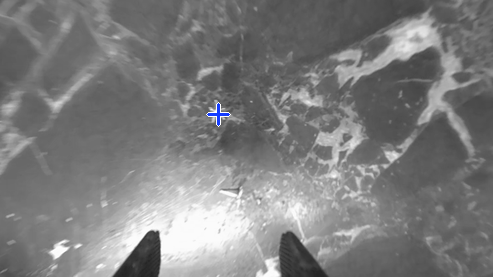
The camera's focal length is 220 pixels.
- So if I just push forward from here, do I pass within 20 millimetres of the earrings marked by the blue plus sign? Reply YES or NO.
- NO
